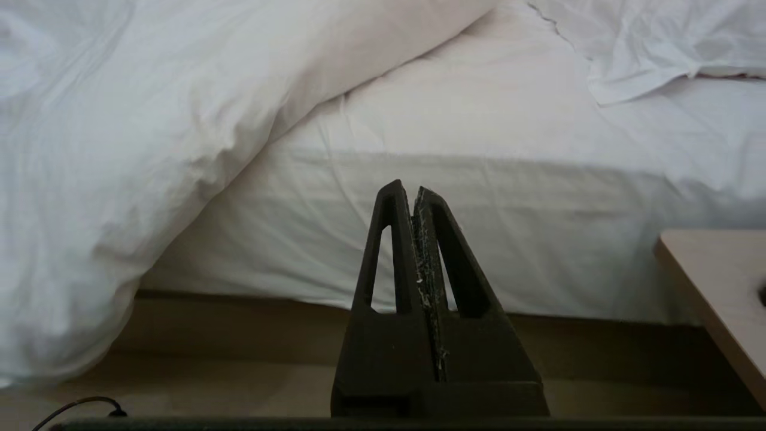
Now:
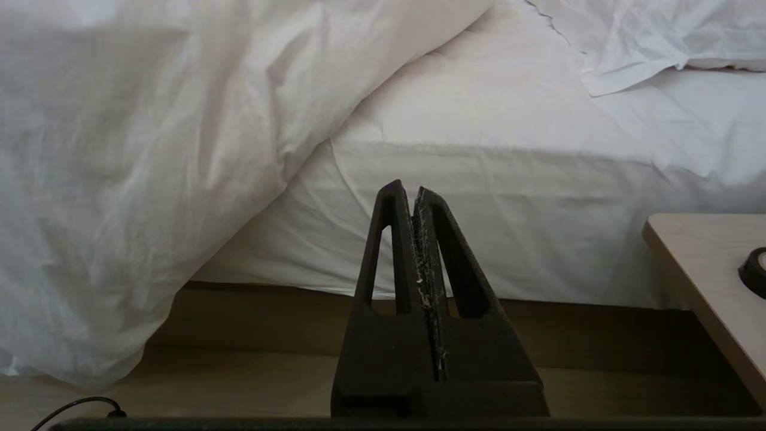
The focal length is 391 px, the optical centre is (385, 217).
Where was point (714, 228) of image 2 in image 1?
[729, 245]
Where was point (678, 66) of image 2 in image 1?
[690, 74]
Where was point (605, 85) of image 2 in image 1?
[614, 94]
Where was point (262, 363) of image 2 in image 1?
[258, 373]
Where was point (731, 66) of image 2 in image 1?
[743, 74]
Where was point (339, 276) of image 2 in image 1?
[337, 289]
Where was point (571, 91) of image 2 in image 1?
[578, 99]
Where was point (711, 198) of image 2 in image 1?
[725, 212]
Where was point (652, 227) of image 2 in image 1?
[665, 243]
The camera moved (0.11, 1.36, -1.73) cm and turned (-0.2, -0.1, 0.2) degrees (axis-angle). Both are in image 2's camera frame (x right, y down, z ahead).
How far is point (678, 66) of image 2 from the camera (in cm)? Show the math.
Match in image 1: (690, 74)
Lens distortion: small
With the camera's turn undone = (690, 74) rotated by (0.2, 0.1, -0.2) degrees = (691, 71)
Shift in x = 691 - 678 = 13 px
Pixels from centre = 691 - 385 = 306 px
Depth = (focal length * move right - pixels from centre * move ahead) / shift = (391 * 0.11 - 306 * (-1.73)) / 13 = (43.01 - (-529.38)) / 13 = 572.39 / 13 = 44.0 cm
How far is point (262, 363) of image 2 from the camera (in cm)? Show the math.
Match in image 1: (258, 373)
Lens distortion: small
With the camera's turn undone = (258, 373) rotated by (0.2, 0.1, -0.2) degrees = (259, 372)
Shift in y = 372 - 363 = 9 px, too small to triangulate
Depth by eye ~ 84.1 cm
